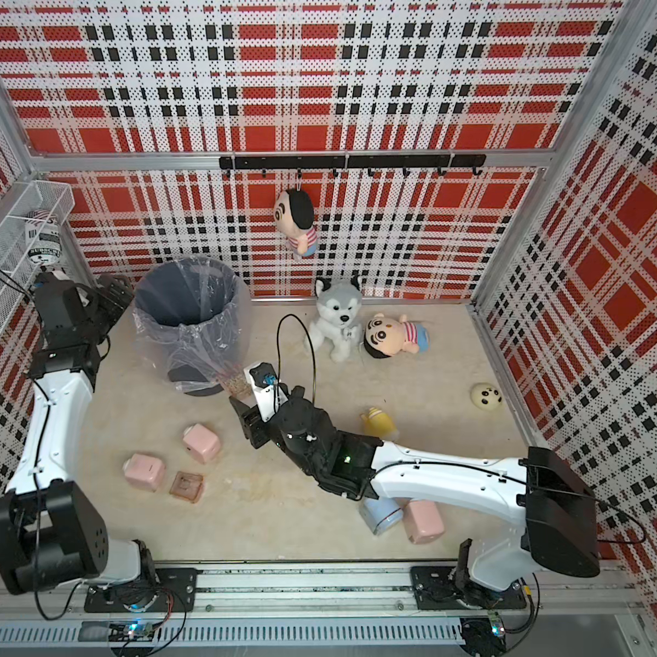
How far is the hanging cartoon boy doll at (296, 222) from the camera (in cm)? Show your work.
Endpoints: (290, 189), (301, 255)
Real size ~ 15.6 cm
Apparent size = sqrt((301 - 290)**2 + (255 - 189)**2) = 67 px
Focal length ~ 400 px
Depth = focal length * real size / apparent size = 400 * 15.6 / 67 = 93.1 cm
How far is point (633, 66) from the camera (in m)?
0.74
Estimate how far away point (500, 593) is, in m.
0.63
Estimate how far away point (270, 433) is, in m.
0.64
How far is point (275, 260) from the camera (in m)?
1.19
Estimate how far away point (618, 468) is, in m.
0.79
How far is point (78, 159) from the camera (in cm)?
90.4
